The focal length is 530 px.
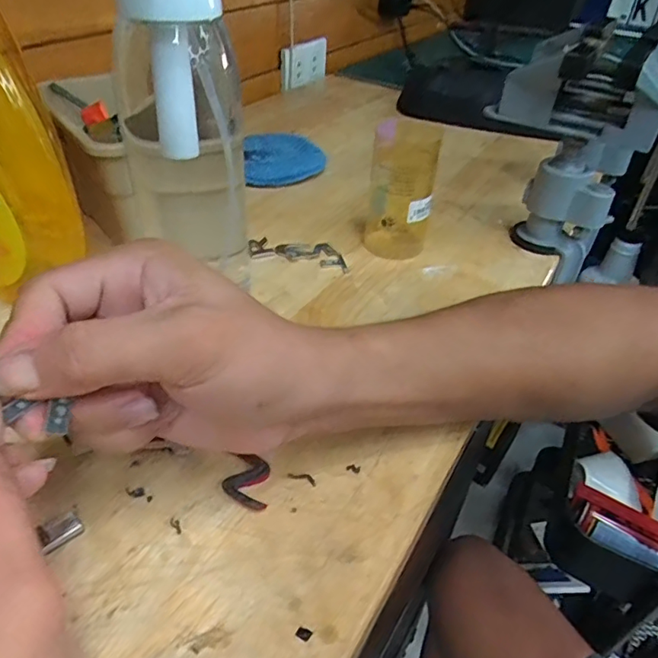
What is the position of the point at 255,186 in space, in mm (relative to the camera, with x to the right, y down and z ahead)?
(-73, -141, 525)

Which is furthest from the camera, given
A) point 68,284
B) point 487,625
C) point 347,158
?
point 347,158

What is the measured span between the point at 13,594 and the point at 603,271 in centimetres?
80.2

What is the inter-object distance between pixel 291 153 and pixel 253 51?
36.3cm

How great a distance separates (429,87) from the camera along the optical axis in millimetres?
751

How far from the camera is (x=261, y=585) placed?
22.6 centimetres

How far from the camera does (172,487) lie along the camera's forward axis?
26.2 cm

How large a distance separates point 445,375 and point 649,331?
0.394 feet

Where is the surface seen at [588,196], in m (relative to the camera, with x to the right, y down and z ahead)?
(0.206, -0.105, 0.418)

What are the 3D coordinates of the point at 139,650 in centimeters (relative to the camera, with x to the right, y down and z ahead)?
(-7.3, 12.5, 20.4)

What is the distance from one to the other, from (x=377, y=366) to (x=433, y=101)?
63.5 cm

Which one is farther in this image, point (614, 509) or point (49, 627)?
point (614, 509)

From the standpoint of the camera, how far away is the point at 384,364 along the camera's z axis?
0.236m

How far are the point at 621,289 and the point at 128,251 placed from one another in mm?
261

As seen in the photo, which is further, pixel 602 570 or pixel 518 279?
pixel 602 570

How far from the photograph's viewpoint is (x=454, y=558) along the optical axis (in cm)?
57.3

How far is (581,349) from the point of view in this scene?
273 mm

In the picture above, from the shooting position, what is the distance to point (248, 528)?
246 mm

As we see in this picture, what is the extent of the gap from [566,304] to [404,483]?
0.131 m

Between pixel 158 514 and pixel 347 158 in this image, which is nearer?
pixel 158 514

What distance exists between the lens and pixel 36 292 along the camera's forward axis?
19.3cm

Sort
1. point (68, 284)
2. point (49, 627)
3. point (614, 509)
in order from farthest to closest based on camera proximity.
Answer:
point (614, 509) > point (68, 284) > point (49, 627)

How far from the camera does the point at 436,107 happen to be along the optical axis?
75.3cm
